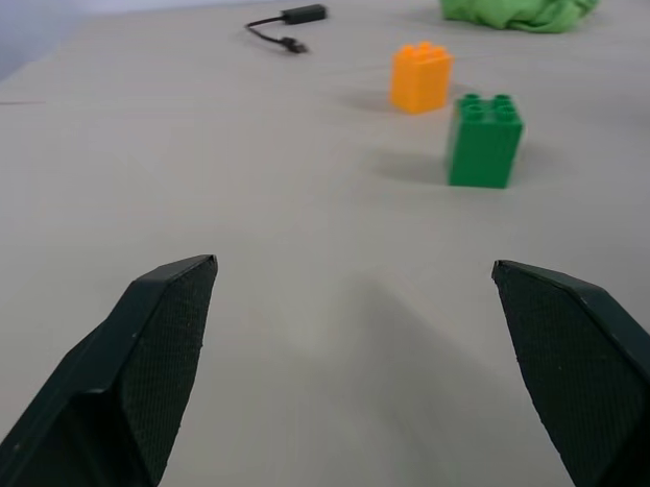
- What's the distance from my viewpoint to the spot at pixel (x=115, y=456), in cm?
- 6.1 cm
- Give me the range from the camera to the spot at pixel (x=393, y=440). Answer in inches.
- 4.2 in
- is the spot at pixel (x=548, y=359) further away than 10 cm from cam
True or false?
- false
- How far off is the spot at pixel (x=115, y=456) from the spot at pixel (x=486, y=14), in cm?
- 55.8 cm
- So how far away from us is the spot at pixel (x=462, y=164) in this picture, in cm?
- 22.5 cm
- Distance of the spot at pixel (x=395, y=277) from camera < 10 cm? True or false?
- false
